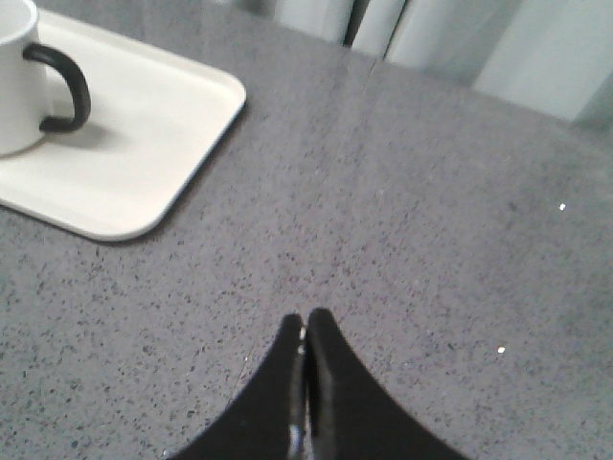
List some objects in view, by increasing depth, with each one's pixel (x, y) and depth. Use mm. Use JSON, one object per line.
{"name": "white mug", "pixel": [24, 106], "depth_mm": 329}
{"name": "white tray", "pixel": [157, 114], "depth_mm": 415}

